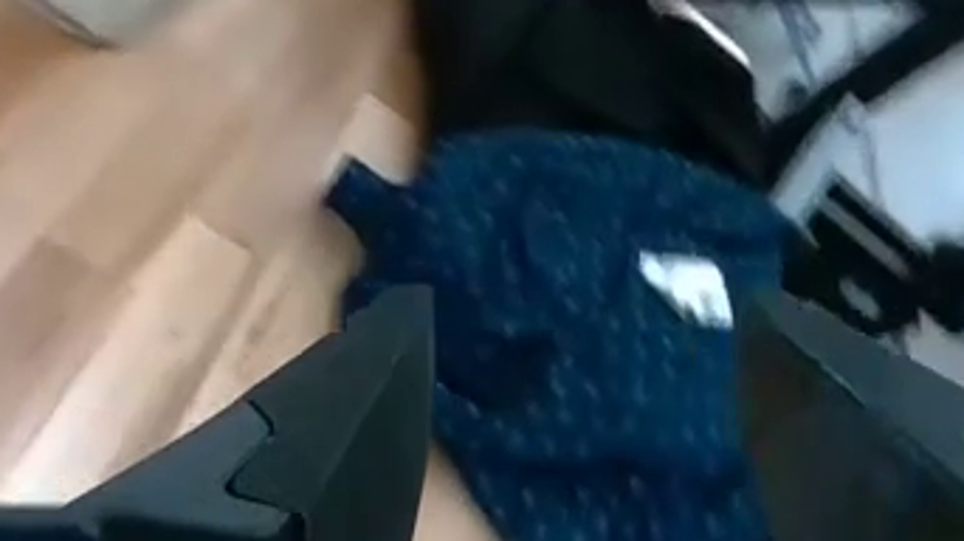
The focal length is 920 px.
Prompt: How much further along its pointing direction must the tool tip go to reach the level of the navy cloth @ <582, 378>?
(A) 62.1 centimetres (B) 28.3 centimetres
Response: (B) 28.3 centimetres

